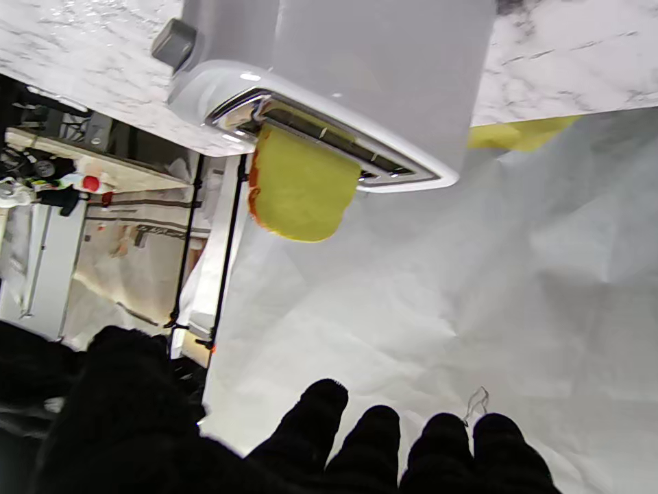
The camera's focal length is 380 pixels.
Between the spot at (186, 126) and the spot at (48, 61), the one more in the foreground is the spot at (48, 61).
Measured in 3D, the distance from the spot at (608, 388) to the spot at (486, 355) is 220 mm.
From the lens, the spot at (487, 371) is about 741 mm away.
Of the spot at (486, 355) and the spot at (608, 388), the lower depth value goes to the spot at (608, 388).
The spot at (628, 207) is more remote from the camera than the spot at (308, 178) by 356 mm.
